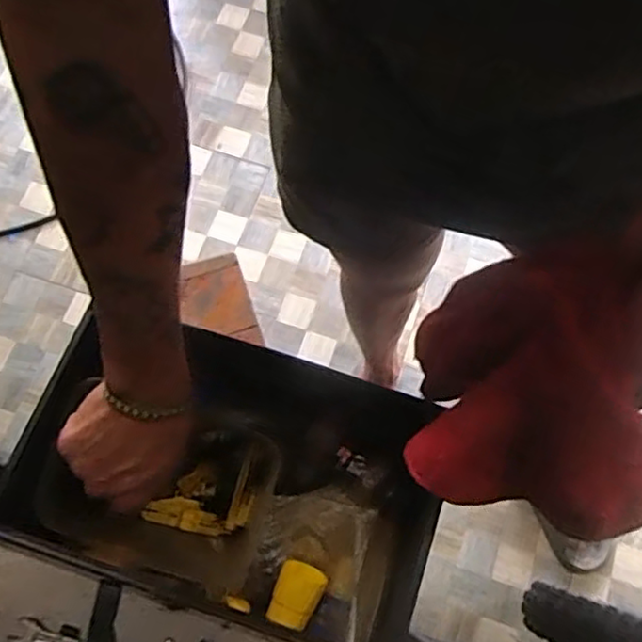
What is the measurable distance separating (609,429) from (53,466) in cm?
41.3

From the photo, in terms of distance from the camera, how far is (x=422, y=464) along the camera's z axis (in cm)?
42.7

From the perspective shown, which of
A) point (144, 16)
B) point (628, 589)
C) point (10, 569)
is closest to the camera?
point (144, 16)

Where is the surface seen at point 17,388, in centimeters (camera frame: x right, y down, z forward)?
(-57.7, 12.8, 126.7)

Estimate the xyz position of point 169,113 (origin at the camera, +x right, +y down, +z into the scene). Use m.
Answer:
(-0.081, -0.112, 0.356)

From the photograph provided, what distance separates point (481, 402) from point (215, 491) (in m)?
0.292

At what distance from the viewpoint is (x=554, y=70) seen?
1.051 ft

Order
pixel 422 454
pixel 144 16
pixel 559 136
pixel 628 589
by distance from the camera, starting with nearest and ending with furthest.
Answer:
pixel 144 16, pixel 559 136, pixel 422 454, pixel 628 589

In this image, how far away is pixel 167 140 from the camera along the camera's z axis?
361mm

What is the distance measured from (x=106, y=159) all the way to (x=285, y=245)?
1.072 m

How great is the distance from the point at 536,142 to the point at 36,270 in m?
1.218

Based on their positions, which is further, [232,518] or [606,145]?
[232,518]

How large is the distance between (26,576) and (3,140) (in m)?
1.321

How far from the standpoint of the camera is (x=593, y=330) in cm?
34.5

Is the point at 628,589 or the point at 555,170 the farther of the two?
the point at 628,589

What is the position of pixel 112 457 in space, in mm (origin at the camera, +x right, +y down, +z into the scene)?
(-153, 101, 486)

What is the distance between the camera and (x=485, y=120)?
38.5 centimetres

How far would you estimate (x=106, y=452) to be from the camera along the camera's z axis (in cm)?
48.6

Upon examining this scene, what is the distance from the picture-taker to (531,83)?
0.339 meters

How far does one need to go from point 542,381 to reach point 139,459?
0.297 m

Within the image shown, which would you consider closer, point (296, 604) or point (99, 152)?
point (99, 152)

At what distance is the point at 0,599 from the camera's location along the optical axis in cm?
34.6

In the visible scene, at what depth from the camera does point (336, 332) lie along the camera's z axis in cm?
132.8
